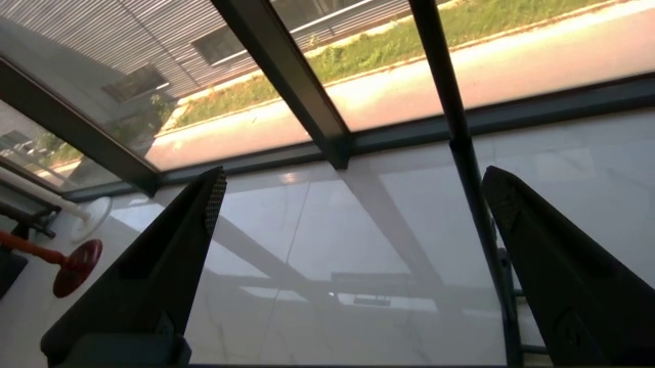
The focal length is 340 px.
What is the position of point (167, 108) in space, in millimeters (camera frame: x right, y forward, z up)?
(-697, 1488, 336)

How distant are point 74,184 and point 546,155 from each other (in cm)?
246.1

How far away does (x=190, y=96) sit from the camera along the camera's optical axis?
1394 mm

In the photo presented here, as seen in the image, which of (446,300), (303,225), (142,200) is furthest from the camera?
(142,200)

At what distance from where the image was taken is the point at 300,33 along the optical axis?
105.5 centimetres

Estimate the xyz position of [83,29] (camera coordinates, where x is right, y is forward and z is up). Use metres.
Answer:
(-0.872, 1.212, 0.564)

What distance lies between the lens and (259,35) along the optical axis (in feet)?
2.85

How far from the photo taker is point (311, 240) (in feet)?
3.66

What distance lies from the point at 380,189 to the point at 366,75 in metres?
0.39

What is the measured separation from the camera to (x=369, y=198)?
1.10m

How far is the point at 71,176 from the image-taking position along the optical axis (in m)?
2.05

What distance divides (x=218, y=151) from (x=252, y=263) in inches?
25.00

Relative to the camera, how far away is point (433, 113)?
112.1 cm

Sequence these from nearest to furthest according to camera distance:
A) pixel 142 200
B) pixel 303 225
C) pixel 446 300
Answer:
pixel 446 300
pixel 303 225
pixel 142 200

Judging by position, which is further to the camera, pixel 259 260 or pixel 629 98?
pixel 259 260

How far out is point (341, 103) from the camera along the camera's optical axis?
1.22 m

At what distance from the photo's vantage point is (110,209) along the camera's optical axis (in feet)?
6.21

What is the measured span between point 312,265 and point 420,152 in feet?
1.66

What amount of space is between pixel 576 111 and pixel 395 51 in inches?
20.98

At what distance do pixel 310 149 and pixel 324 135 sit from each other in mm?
214

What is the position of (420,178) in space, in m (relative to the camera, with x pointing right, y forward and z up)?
(0.304, 1.052, 0.018)

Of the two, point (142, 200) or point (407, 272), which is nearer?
point (407, 272)

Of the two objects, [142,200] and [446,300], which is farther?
[142,200]
